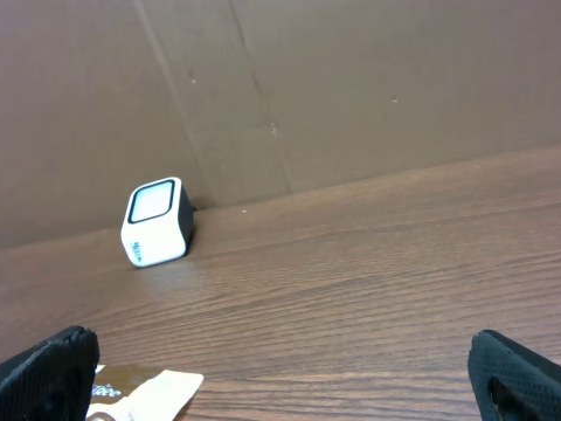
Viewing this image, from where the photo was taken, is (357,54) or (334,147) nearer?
(357,54)

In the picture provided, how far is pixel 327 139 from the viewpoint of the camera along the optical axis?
24.04 inches

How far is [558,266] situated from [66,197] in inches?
32.60

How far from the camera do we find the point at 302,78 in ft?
1.878

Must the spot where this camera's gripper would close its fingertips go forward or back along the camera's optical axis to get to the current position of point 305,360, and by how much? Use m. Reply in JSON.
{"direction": "forward", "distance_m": 0.232}

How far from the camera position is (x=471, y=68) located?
519 millimetres

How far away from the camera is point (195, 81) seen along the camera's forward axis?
0.606 m

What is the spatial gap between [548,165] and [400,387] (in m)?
0.393

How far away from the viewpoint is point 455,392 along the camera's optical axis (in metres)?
0.261

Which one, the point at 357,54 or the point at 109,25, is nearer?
the point at 357,54

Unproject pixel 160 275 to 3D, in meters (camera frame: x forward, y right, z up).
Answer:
(0.540, -0.169, -0.092)

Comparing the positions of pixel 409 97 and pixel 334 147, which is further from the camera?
pixel 334 147

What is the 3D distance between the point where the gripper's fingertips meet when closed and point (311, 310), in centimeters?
29.7

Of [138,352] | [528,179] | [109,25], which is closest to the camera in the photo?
[138,352]

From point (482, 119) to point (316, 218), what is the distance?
11.20 inches

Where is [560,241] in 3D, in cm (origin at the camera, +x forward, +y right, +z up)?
(36.0, 27.3, -3.0)

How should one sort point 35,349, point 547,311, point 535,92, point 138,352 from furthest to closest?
point 535,92 → point 138,352 → point 547,311 → point 35,349

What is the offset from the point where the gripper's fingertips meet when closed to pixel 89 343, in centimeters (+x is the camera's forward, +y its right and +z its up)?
(-0.1, -4.9, 0.2)

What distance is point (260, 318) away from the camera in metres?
0.396

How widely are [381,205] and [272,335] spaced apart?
0.839 feet

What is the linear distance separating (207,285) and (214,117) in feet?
0.954

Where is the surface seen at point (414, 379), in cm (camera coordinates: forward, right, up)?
(28.0, 10.0, -12.6)

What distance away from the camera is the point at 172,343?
0.401m

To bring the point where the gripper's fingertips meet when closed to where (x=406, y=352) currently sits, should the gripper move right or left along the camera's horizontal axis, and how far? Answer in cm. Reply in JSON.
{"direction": "right", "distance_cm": 9.9}

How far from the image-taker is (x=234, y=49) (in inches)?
22.47

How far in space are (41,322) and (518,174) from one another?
2.211 ft

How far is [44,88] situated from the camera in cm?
66.9
